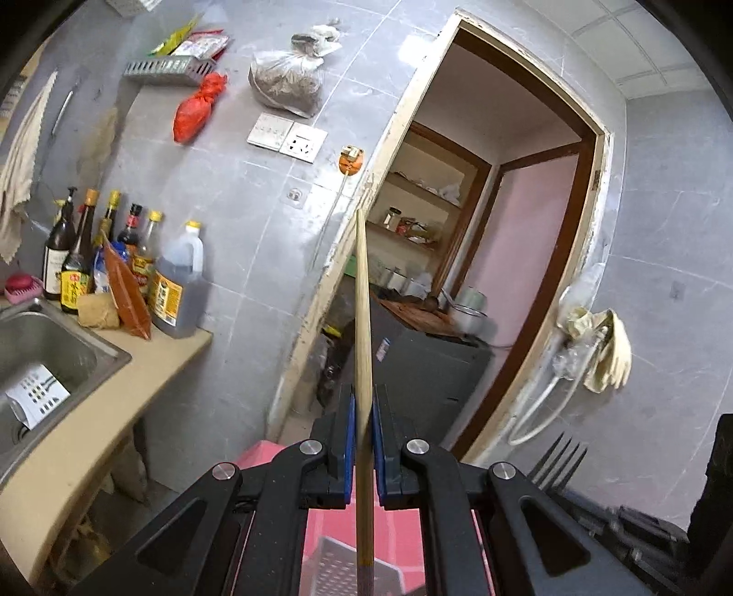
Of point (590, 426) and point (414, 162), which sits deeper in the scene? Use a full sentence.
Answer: Of point (590, 426) and point (414, 162), the one farther from the camera is point (414, 162).
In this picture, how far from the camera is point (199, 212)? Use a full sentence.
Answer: The z-distance from the camera to point (199, 212) is 55.0 cm.
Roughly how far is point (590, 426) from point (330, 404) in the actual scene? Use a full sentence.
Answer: The distance separating point (590, 426) and point (330, 404) is roughly 136.6 cm.
